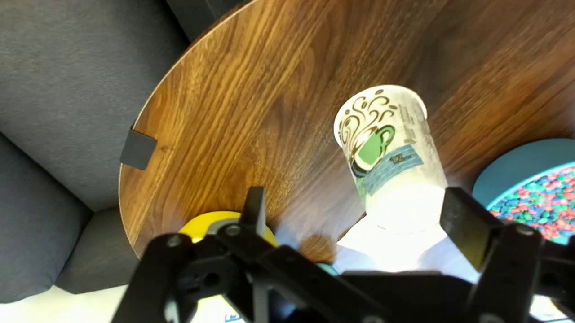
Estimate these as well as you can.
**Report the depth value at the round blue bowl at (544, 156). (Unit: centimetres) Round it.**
30 centimetres

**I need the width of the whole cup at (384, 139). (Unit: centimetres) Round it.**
7 centimetres

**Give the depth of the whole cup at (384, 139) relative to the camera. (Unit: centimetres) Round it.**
26 centimetres

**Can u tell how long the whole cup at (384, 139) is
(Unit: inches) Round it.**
5 inches

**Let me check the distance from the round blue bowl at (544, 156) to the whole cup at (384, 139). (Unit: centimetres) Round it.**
16 centimetres

